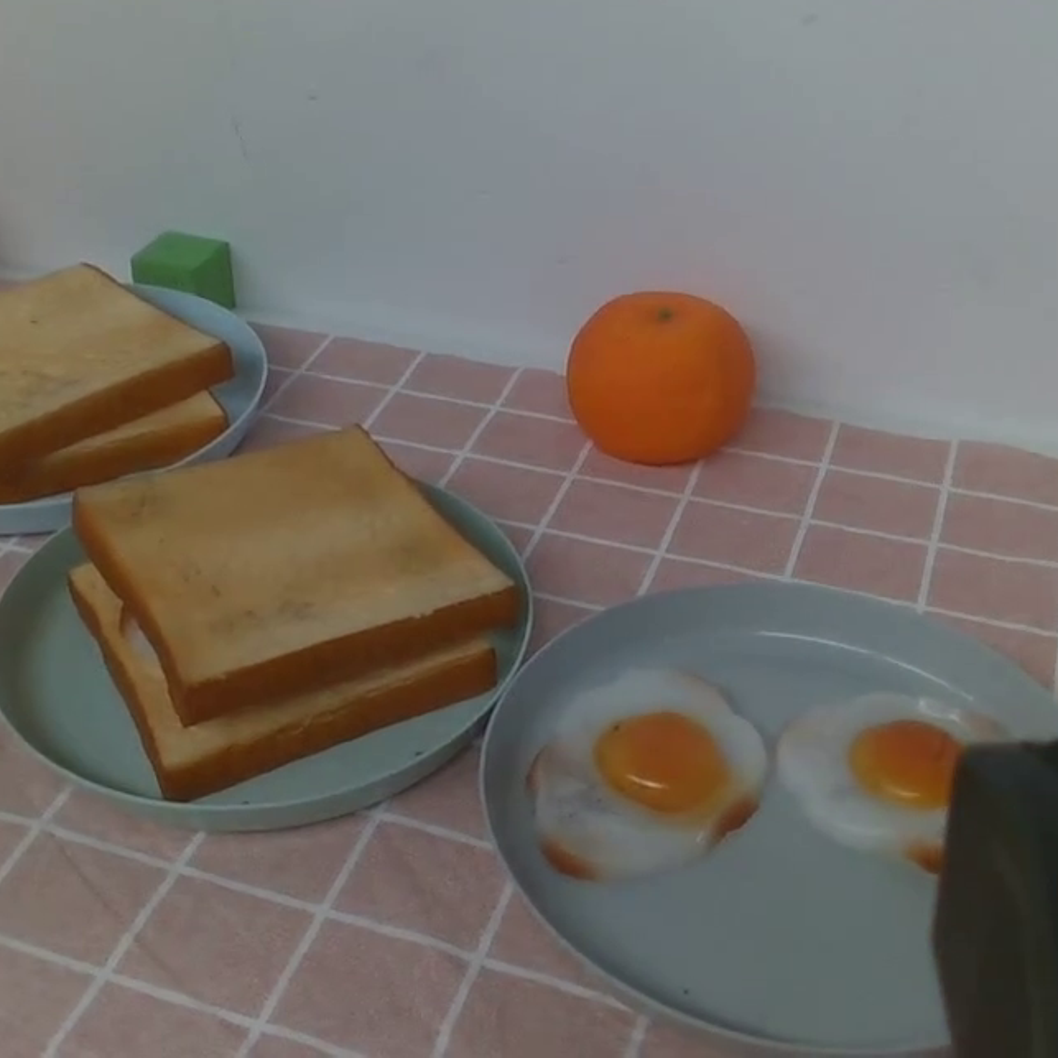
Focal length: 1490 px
Q1. Would a gripper moving from the brown crust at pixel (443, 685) to the fried egg at pixel (647, 772) need to go leftward in the frame?
A1. no

Q2. Suppose the brown crust is dragged straight away from the fried egg at pixel (647, 772). Which way does it move in the camera's view, right or left?
A2. left

Q3. Would pulling the grey-blue plate at pixel (764, 945) to the left bring it closer to the centre of the photo?
A3. yes

